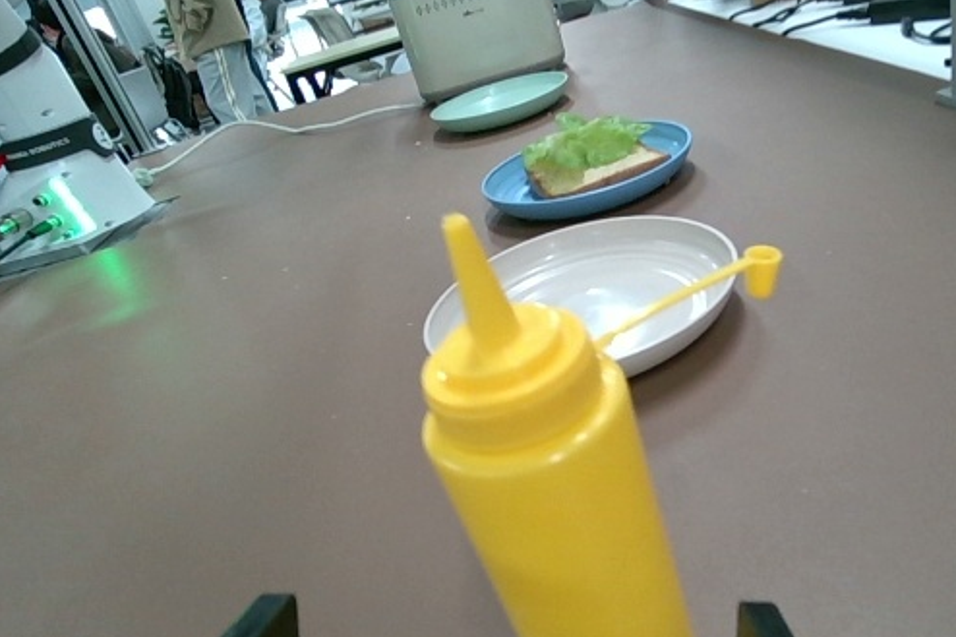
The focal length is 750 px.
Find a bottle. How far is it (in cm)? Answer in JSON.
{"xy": [533, 442], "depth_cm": 15.3}
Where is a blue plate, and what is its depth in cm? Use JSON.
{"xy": [506, 186], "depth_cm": 70.5}
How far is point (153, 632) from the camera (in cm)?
33.9
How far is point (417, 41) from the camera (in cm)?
118.1
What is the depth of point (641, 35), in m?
1.31
